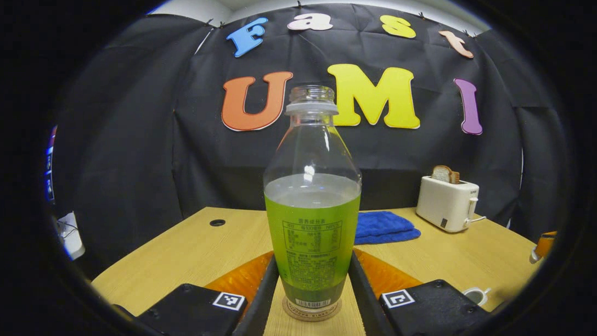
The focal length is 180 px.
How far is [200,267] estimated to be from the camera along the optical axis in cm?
25.4

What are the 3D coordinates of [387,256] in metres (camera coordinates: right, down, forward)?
(0.187, 0.211, 0.291)

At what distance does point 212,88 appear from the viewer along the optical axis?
25.09 inches

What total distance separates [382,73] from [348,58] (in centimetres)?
15.0

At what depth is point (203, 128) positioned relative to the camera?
0.641 metres

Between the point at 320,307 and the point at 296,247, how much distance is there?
88 mm

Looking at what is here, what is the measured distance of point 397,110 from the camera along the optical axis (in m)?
0.532

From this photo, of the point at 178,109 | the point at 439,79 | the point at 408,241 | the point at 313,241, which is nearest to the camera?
the point at 313,241

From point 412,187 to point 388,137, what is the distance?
230 mm

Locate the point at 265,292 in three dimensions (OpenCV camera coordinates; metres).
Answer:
(-0.021, 0.081, 0.076)

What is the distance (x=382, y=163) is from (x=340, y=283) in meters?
0.526

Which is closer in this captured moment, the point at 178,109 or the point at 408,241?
the point at 408,241

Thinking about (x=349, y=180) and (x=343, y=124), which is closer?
(x=349, y=180)

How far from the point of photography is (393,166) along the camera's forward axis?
21.39 inches

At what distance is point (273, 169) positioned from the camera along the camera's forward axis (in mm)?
93

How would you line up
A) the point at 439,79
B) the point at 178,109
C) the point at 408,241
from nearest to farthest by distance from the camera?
the point at 408,241
the point at 439,79
the point at 178,109

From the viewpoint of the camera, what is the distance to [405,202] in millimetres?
557

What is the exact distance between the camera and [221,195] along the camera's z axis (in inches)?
25.63

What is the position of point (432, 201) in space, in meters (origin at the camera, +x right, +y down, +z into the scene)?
(0.400, 0.106, 0.403)

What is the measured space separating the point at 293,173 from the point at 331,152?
0.023m

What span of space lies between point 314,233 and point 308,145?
5.0cm

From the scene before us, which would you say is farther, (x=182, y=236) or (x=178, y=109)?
(x=178, y=109)

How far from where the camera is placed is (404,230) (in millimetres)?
368
